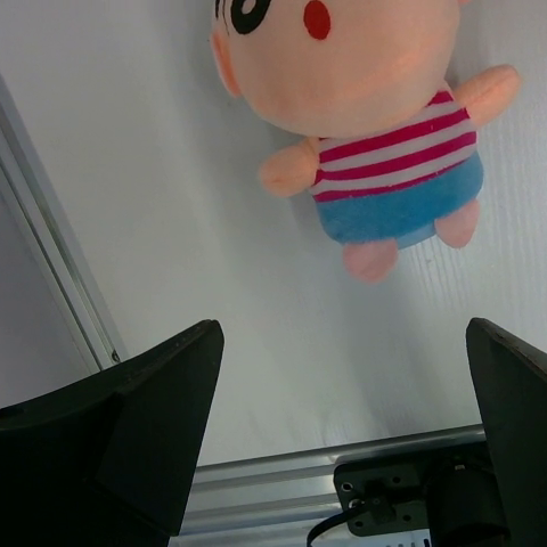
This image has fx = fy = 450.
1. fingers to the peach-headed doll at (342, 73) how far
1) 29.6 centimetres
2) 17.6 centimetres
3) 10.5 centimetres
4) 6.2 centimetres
3
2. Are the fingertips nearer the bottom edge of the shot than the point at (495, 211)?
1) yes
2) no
1
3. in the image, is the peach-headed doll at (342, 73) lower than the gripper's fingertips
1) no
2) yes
1
